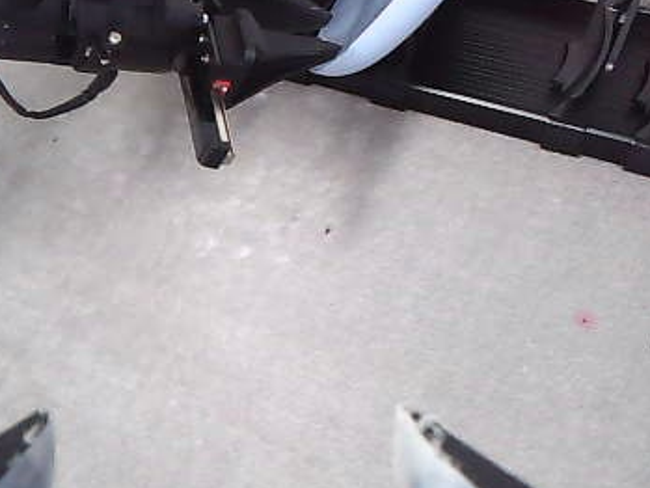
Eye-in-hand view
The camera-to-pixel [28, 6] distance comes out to thirty-six centimetres.
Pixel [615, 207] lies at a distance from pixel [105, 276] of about thirty-two centimetres.
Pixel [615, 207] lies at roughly fifty-two centimetres from the camera.
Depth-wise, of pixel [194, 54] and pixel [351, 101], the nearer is pixel [194, 54].
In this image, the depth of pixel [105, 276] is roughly fifty-three centimetres.
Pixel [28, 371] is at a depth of fifty centimetres.
